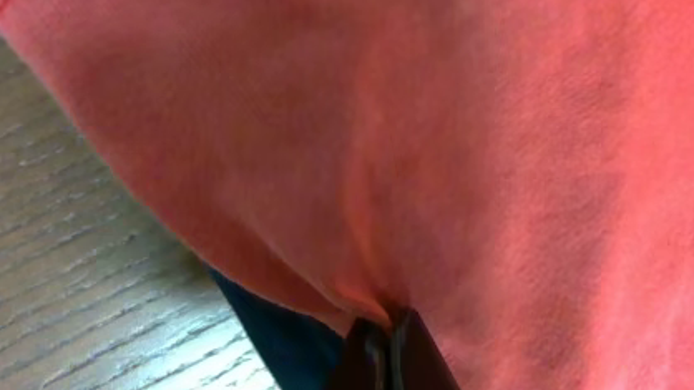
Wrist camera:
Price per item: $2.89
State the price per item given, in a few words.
$2.89 per item
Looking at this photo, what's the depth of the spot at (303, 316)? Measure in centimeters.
The depth of the spot at (303, 316) is 11.7cm.
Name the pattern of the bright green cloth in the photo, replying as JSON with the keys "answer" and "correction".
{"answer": null, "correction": "The cloth is red, not bright green, and no printed pattern is visible on it."}
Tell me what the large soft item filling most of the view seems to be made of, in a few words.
Soft fabric
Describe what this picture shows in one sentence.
A close-up of red cloth being pinched by a dark gripper at the bottom edge, with a bit of dark blue material and a grey-brown wood-grain surface at the left.
